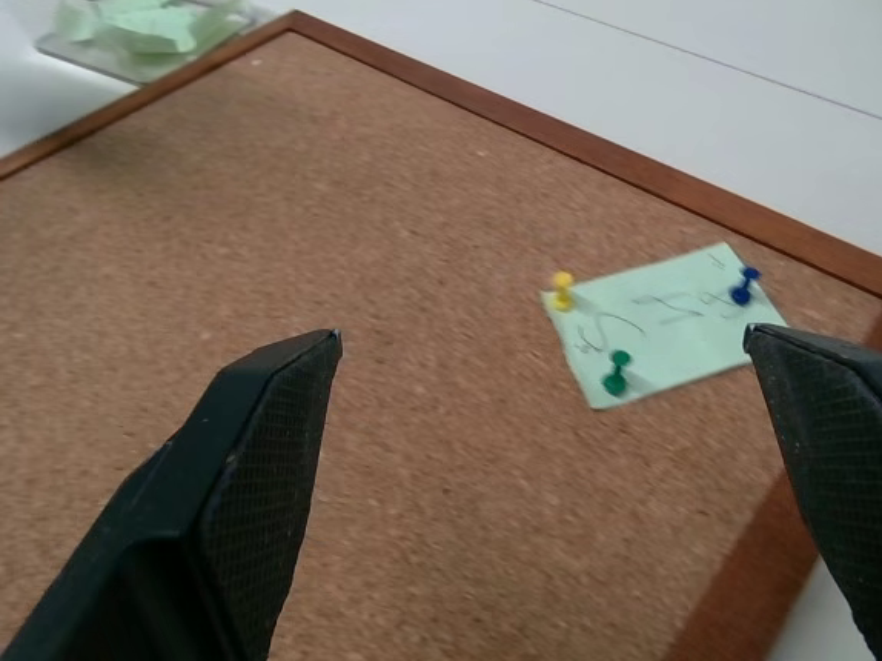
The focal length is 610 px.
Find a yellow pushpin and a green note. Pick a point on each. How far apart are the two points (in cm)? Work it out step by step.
Yellow pushpin: pixel (561, 280), depth ≈ 21.2 cm
Green note: pixel (667, 314), depth ≈ 20.8 cm
Gap in the image plane ≈ 3.8 cm
Depth gap = 21.2 - 20.8 = 0.4 cm
Distance = √(gap in the image plane² + depth gap²) = √(3.8² + 0.4²) = 3.8 cm
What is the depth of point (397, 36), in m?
0.373
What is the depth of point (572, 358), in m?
0.200
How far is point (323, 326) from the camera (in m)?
0.218
